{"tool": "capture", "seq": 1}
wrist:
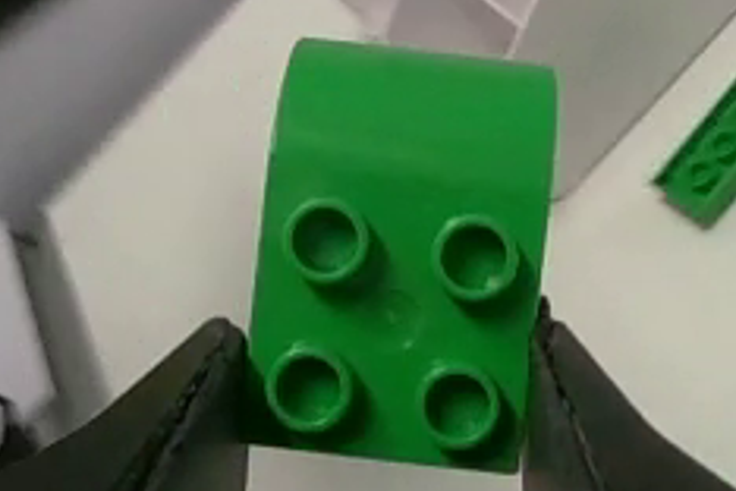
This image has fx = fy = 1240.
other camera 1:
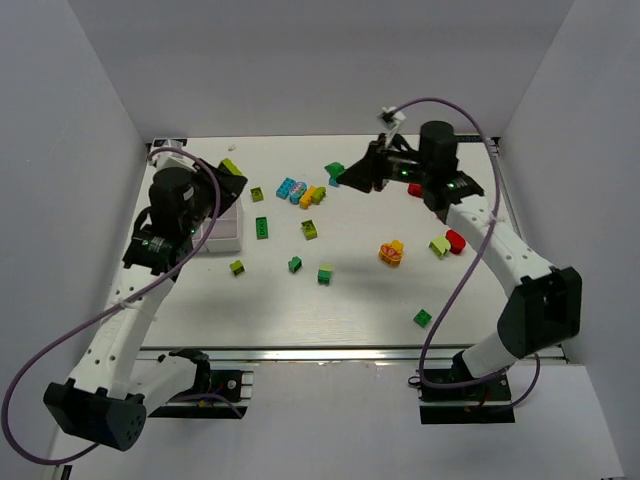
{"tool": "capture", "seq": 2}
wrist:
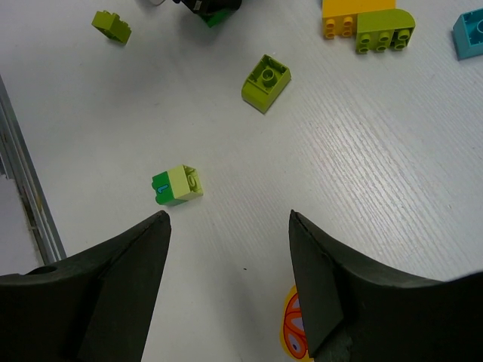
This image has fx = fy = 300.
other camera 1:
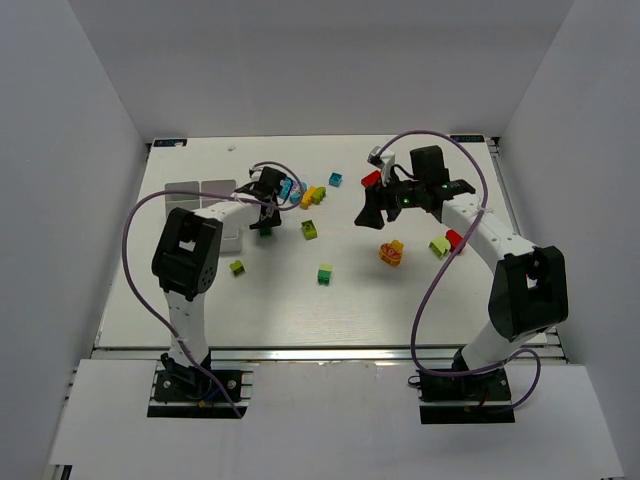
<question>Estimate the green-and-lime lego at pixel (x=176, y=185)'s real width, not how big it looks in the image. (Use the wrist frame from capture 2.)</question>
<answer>4.8 centimeters</answer>
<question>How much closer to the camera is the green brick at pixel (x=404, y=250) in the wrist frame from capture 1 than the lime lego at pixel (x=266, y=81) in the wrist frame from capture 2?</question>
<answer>16.2 centimeters</answer>
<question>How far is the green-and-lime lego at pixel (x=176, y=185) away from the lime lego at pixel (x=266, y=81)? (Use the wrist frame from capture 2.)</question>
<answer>14.0 centimeters</answer>
